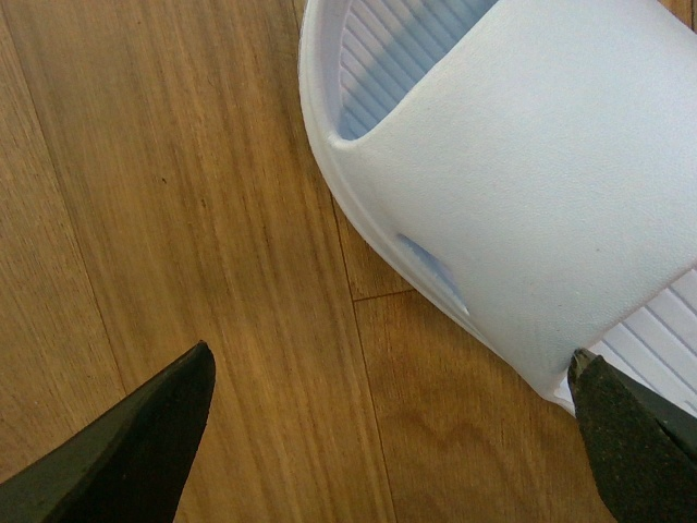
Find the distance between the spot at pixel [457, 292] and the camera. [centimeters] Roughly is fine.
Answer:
I'd estimate 13 centimeters.
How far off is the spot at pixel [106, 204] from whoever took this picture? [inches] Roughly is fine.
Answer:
Roughly 7 inches.
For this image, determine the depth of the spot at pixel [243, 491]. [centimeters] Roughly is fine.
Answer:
Close to 20 centimeters.
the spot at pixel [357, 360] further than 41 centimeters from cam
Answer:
No.
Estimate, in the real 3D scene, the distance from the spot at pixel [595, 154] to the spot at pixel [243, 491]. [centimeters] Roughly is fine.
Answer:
It's about 19 centimeters.
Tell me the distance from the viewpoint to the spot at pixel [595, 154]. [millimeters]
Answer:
It's 91 millimeters away.
